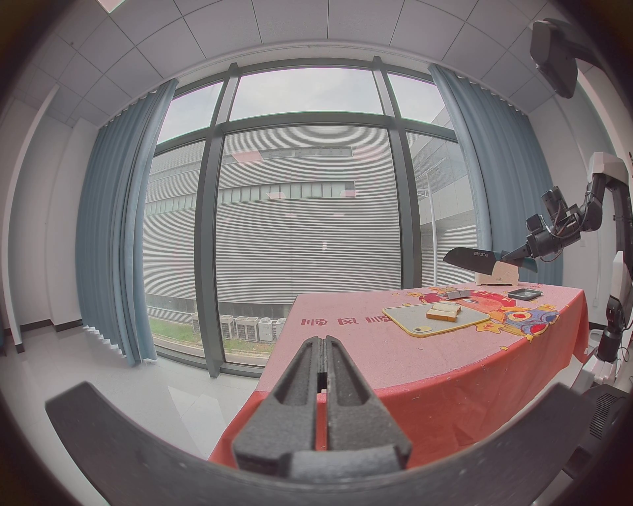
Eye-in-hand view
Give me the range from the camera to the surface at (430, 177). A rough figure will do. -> 1.16m
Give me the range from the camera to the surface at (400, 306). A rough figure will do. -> 0.49m
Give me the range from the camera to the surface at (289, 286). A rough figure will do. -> 1.20m
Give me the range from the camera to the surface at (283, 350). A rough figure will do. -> 0.29m
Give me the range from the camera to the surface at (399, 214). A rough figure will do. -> 1.19m
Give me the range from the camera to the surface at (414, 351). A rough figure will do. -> 0.25m
